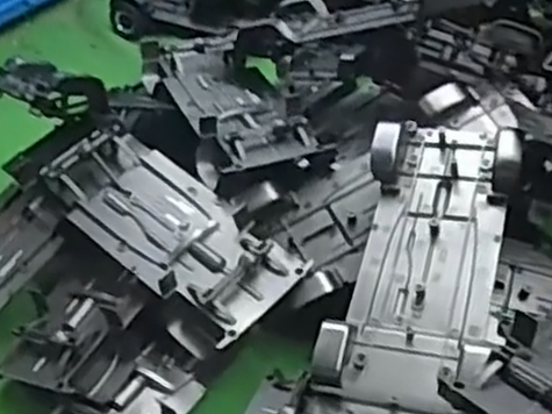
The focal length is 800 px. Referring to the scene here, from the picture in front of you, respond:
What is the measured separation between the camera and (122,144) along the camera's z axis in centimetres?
49.8

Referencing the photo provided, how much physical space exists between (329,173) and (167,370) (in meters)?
0.155

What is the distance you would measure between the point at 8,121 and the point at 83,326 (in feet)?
1.095

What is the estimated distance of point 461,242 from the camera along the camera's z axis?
1.351ft

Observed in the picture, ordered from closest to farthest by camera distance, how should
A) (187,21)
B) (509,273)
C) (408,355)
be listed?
(408,355), (509,273), (187,21)

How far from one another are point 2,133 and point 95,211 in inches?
11.06

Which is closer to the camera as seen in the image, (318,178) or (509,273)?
(509,273)

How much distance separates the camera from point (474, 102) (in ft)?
1.579

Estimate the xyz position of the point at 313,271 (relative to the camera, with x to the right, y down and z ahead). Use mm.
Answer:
(20, 35, 435)

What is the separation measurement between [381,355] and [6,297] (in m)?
0.223

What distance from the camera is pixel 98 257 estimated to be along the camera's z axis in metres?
0.461

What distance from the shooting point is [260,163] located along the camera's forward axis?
18.29 inches

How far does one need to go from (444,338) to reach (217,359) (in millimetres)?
121

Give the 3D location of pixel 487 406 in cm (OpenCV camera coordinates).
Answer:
(8.1, 7.6, 30.3)

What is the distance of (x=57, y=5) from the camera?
85.8cm

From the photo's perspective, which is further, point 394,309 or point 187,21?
point 187,21

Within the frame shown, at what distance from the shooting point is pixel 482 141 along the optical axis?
449mm

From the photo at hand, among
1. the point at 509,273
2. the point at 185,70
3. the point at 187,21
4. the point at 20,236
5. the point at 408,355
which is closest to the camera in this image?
the point at 408,355

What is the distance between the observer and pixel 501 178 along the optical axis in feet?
1.374

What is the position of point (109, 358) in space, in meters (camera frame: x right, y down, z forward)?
(-0.089, 0.081, 0.428)

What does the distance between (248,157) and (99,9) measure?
458 mm

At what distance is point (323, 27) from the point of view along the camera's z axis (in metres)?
0.543

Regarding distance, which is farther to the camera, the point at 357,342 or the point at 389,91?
the point at 389,91
